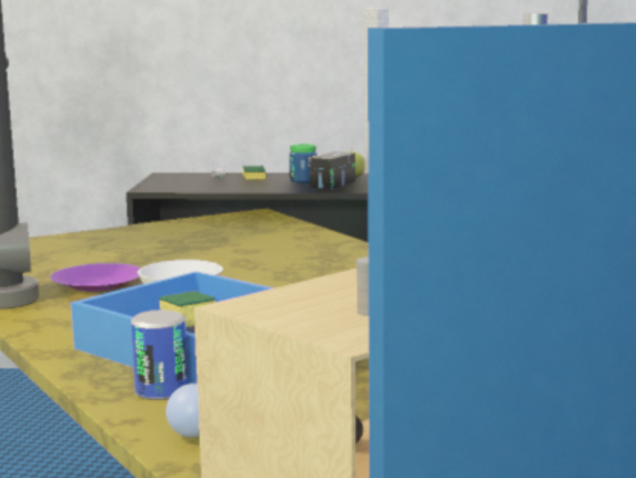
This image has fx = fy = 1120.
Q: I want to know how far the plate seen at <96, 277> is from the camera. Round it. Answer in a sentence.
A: Along the camera's viewing axis, the plate seen at <96, 277> is 2.2 m out.
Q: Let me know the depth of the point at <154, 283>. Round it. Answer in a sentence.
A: Along the camera's viewing axis, the point at <154, 283> is 1.9 m out.
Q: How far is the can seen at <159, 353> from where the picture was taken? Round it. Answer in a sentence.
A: Looking through the camera, the can seen at <159, 353> is about 1.5 m away.
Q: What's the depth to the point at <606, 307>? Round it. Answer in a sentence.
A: The camera's distance to the point at <606, 307> comes out to 0.9 m.
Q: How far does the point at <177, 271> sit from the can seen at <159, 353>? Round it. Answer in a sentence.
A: A straight line from the can seen at <159, 353> to the point at <177, 271> would be 0.6 m long.
